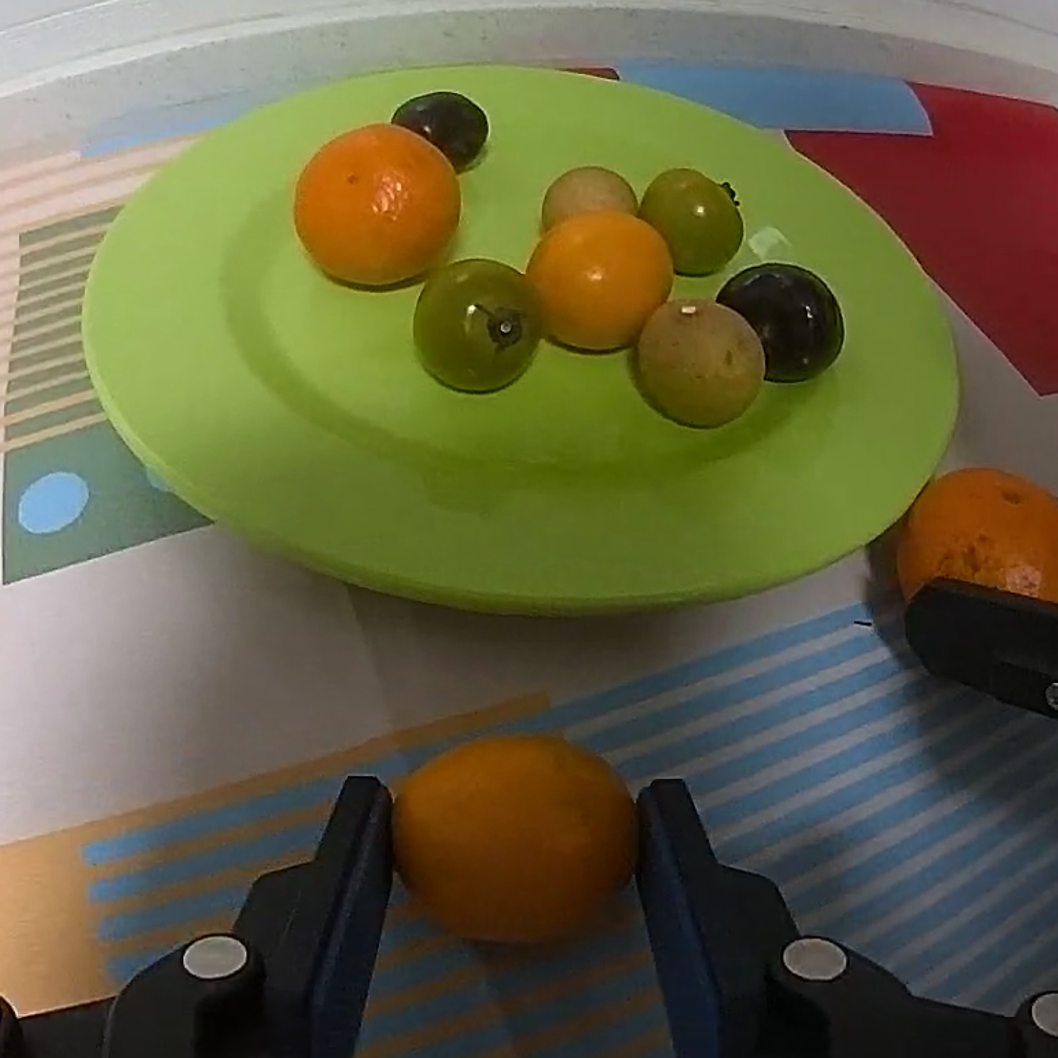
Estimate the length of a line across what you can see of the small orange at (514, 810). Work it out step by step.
Real span ~ 2.9 cm
Edges: (512, 737), (518, 945)
Span in the image = sqrt((518 - 512)**2 + (945 - 737)**2) = 208 px
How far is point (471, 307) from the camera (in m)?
0.164
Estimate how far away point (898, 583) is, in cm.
15.5
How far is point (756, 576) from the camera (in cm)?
14.4
